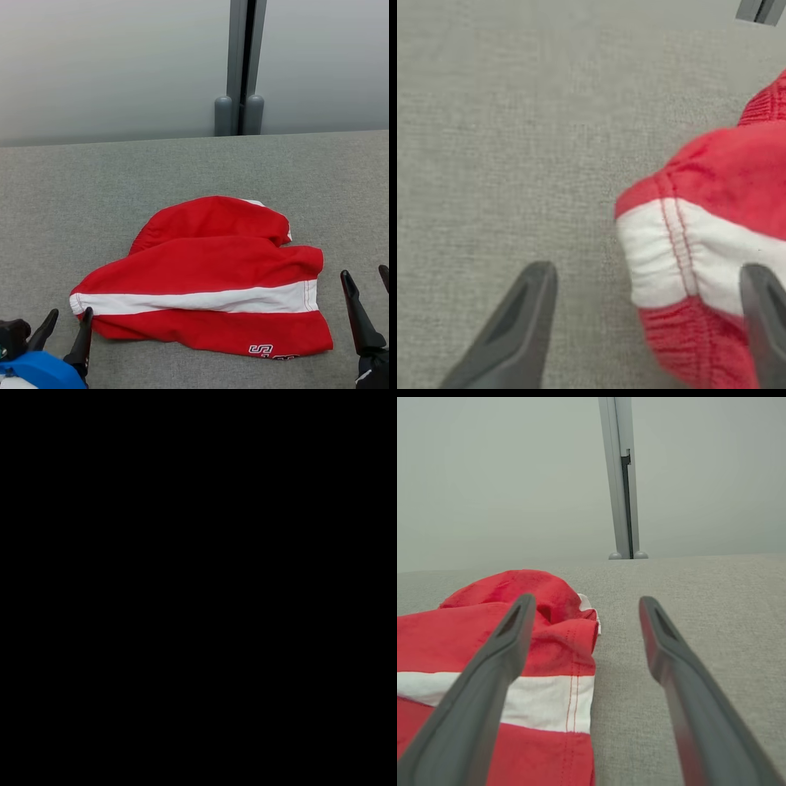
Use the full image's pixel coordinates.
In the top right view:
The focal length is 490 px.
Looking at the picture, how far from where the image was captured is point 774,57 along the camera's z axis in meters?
0.331

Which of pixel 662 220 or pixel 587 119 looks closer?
pixel 662 220

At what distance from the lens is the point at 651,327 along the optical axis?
0.124 metres

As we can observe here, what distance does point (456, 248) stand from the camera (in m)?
0.181

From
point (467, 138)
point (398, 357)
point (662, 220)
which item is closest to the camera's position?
point (662, 220)

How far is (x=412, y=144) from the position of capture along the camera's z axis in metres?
0.218

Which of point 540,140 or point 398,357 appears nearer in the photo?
point 398,357

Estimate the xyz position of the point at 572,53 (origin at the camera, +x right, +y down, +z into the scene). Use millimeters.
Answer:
(-10, -81, 292)

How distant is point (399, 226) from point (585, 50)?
0.526 feet

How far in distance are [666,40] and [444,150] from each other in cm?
17.6

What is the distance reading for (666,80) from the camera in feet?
0.928

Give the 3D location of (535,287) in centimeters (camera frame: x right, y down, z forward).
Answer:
(-1.1, 1.9, 9.7)

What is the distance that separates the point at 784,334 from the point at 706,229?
0.050 metres

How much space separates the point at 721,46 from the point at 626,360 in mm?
246

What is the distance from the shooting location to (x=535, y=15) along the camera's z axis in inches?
12.82

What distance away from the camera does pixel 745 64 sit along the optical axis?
313 millimetres

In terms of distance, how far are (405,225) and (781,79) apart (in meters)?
0.173

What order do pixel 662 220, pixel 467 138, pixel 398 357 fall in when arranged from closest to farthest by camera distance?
1. pixel 662 220
2. pixel 398 357
3. pixel 467 138

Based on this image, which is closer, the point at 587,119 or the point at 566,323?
the point at 566,323

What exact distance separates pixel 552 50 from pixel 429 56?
6.5cm

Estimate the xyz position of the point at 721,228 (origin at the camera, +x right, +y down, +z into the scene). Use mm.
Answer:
(35, 9, 128)

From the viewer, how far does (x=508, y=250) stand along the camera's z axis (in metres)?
0.183

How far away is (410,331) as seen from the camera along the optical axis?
0.516 ft
